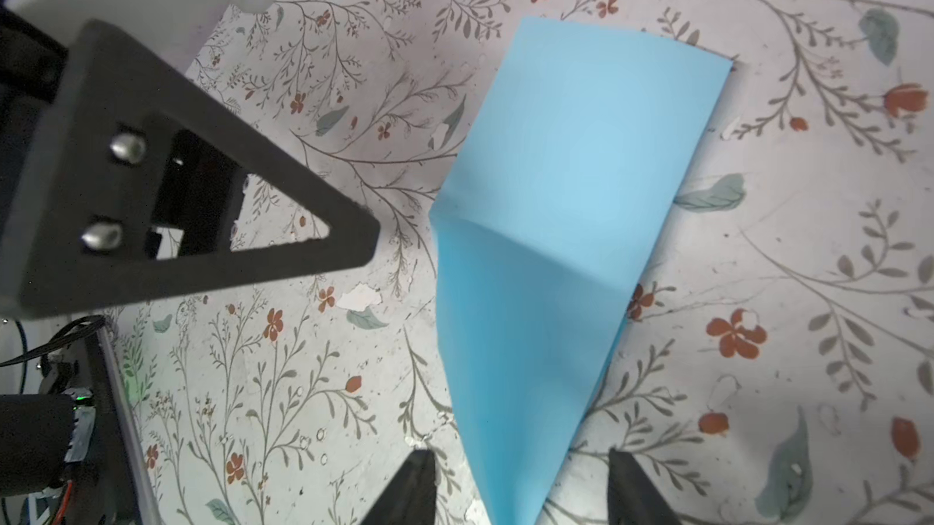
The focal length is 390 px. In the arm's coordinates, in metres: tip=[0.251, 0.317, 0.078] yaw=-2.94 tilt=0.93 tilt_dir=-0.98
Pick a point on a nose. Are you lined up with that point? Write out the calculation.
Nose: at (513, 515)
Where the gripper would land if it went straight down: (592, 452)
Gap right in the image ≈ -0.031 m
Gap up in the image ≈ -0.020 m
Image right, in the arm's axes = (cos(yaw), sin(yaw)) = (cos(-2.94), sin(-2.94)) = (-0.980, -0.200)
Image up, in the arm's axes = (-sin(yaw), cos(yaw)) = (0.200, -0.980)
Move = gap right × image right + gap up × image up = -0.031 × (-0.980, -0.200) + (-0.020) × (0.200, -0.980) = (0.026, 0.026) m
Target = tip + move = (0.251, 0.317) + (0.026, 0.026) = (0.277, 0.343) m
Distance to move = √(0.026² + 0.026²) = 0.037 m
Lined up (within 0.02 m)? 0.037 ≥ 0.02, so no
